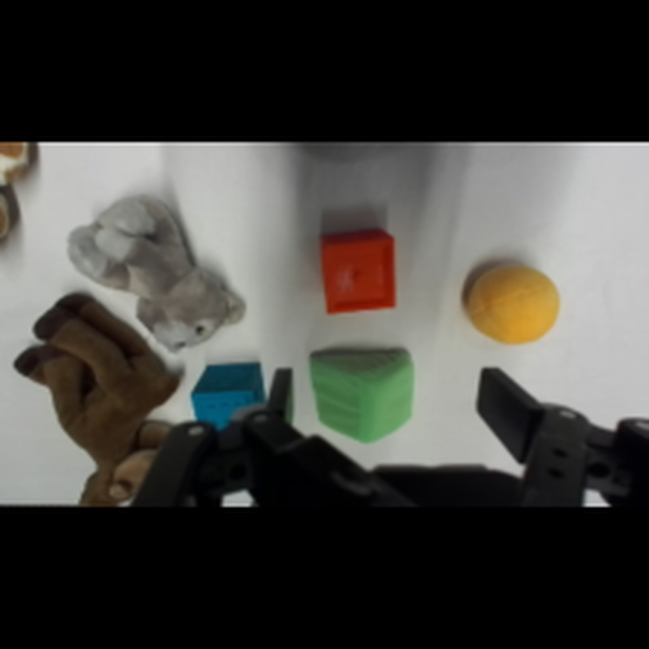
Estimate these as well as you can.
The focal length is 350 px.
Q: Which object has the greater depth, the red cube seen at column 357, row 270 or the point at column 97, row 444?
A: point at column 97, row 444
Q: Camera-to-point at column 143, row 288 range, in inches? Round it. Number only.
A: 11
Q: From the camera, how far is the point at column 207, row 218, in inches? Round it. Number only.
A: 12
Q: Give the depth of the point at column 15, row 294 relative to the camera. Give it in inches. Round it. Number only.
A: 13
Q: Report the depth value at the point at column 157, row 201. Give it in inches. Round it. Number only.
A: 12
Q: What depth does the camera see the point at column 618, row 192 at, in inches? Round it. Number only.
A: 12
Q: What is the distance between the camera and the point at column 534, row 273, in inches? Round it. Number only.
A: 11
